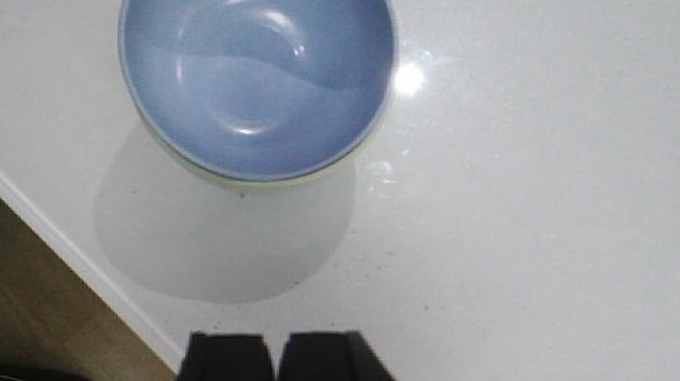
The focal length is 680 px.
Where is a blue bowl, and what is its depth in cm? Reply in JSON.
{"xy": [257, 29], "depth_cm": 38.6}
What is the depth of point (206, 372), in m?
0.099
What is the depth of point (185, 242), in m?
0.372
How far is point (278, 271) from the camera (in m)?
0.367
